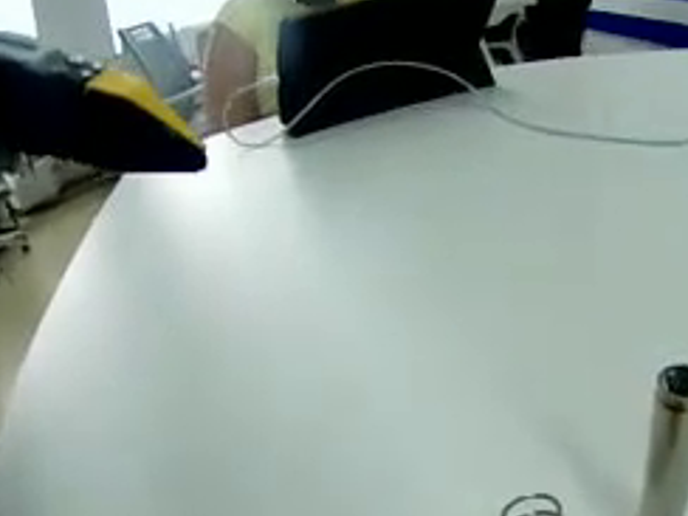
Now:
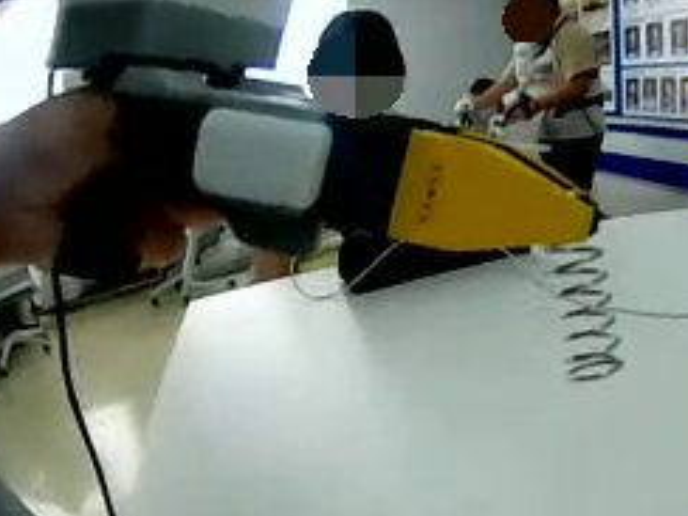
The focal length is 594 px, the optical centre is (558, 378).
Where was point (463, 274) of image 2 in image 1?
[416, 110]
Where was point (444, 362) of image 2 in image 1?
[373, 197]
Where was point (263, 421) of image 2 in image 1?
[163, 279]
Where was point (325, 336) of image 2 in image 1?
[251, 183]
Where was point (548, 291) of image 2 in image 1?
[512, 122]
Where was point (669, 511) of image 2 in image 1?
[625, 369]
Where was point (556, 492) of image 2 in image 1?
[479, 341]
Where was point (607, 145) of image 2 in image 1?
[598, 3]
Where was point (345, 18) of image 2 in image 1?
out of view
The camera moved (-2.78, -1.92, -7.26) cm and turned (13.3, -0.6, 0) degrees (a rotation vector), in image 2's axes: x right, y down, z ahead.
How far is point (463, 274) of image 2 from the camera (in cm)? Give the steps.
Match in image 1: (416, 110)
Lens distortion: too large to triangulate
Depth by eye ≈ 65.0 cm
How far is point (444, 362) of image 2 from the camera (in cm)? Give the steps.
Match in image 1: (373, 197)
Lens distortion: too large to triangulate
Depth by eye ≈ 44.7 cm
